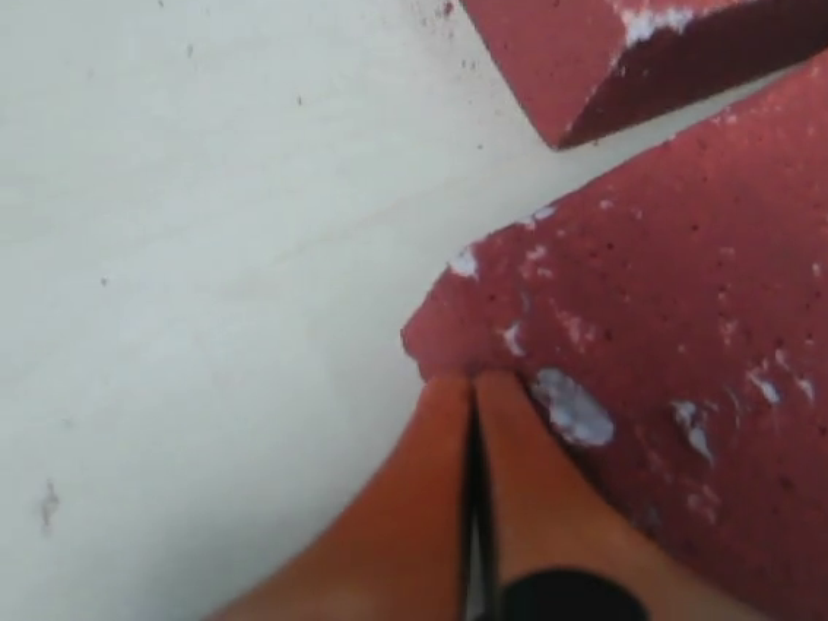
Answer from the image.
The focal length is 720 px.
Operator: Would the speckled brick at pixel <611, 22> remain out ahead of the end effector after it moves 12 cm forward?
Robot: no
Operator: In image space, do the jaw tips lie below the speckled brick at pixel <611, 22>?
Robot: Yes.
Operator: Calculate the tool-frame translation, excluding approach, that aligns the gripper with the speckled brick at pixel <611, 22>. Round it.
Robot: To center the speckled brick at pixel <611, 22> on the tool axis, the gripper moves 3 cm to the right and 6 cm up.
